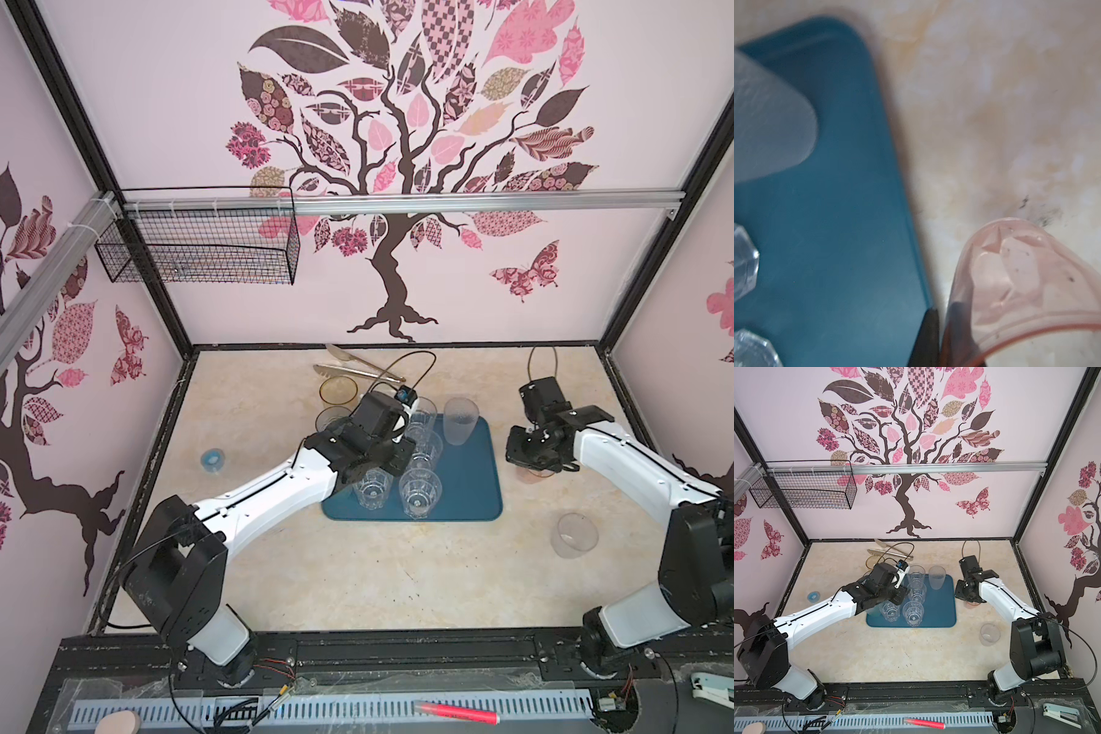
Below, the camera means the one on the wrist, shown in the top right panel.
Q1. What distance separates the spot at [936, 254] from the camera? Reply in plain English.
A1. The estimated depth of the spot at [936, 254] from the camera is 0.184 m.

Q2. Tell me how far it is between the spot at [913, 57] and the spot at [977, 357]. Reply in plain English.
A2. The distance of the spot at [913, 57] from the spot at [977, 357] is about 0.166 m.

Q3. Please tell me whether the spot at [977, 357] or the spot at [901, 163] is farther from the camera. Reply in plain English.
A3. When the spot at [977, 357] and the spot at [901, 163] are compared by camera distance, the farther is the spot at [901, 163].

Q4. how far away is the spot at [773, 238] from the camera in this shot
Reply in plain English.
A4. The scene depth at the spot at [773, 238] is 0.210 m.

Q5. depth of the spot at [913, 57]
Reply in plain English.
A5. Relative to the camera, the spot at [913, 57] sits at a depth of 0.172 m.

